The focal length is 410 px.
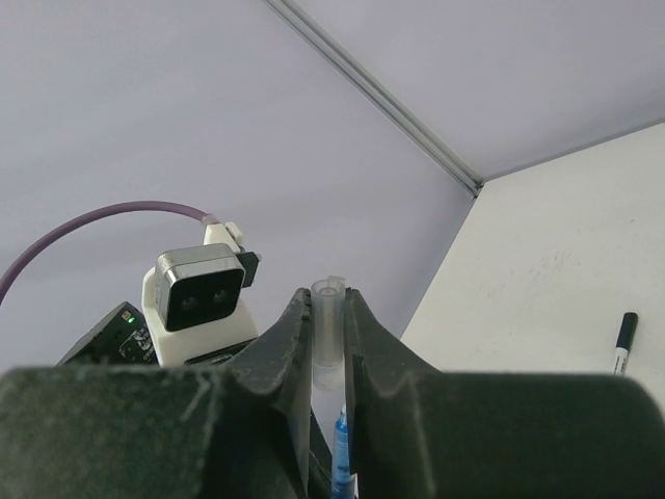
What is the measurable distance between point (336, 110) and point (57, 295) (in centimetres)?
59.9

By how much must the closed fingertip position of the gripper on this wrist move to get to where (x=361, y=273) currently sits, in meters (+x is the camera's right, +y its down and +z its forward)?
(0.056, 0.026, 0.670)

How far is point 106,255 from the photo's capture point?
649mm

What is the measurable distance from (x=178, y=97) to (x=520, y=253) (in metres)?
0.637

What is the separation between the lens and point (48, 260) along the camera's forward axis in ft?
2.030

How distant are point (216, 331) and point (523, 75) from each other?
0.651 metres

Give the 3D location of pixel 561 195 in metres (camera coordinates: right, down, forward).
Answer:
(0.361, -0.089, 0.636)

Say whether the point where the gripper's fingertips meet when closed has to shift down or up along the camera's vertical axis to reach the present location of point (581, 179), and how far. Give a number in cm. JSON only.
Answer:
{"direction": "up", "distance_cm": 13.1}

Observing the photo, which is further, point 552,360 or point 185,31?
point 185,31

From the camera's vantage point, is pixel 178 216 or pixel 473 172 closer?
pixel 178 216

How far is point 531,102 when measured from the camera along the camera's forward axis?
2.241 feet

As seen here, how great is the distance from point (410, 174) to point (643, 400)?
882mm

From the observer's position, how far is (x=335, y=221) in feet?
2.648

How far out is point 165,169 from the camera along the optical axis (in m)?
0.695

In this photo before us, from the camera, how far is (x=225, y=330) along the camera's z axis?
0.238 meters

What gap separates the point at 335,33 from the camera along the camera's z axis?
80.5 cm

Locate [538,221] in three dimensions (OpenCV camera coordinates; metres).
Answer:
(0.327, -0.049, 0.642)

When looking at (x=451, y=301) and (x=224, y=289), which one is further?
(x=451, y=301)

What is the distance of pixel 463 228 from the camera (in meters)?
0.827

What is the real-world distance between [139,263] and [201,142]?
237 millimetres

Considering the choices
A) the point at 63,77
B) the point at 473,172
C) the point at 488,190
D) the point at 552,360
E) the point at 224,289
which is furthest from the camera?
the point at 473,172

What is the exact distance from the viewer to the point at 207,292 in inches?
8.55

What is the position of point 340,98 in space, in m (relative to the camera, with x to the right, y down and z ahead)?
(0.013, -0.319, 0.836)

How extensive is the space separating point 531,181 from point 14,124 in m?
0.864

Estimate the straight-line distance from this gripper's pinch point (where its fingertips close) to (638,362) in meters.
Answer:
0.387

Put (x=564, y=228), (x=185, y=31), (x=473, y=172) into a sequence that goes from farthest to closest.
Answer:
(x=473, y=172) > (x=185, y=31) > (x=564, y=228)

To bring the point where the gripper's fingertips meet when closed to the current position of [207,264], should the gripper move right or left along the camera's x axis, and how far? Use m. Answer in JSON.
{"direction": "left", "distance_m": 0.066}
